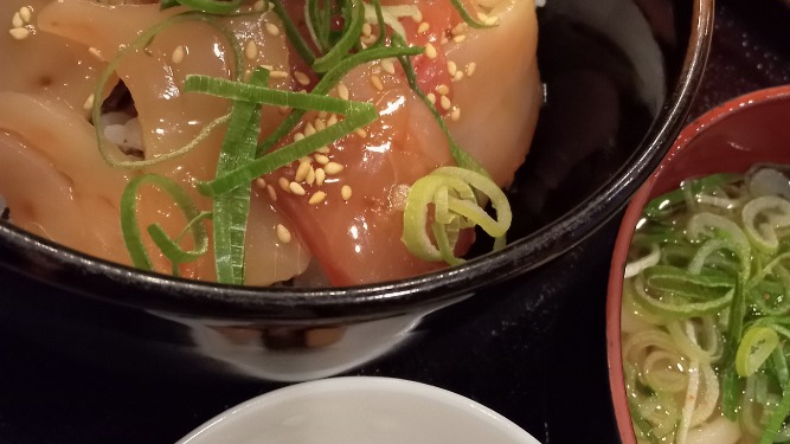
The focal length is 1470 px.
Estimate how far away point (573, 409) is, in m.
0.258
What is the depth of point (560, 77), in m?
0.276
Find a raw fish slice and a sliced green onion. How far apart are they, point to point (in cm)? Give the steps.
Raw fish slice: at (370, 182), depth: about 23.6 cm
Sliced green onion: at (453, 212), depth: about 23.5 cm
Offset across the image: about 1.4 cm
Depth offset = 23.6 - 23.5 = 0.1 cm
Total distance = sqrt(offset across the image^2 + depth offset^2) = sqrt(1.4^2 + 0.1^2) = 1.4 cm
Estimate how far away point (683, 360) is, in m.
0.288
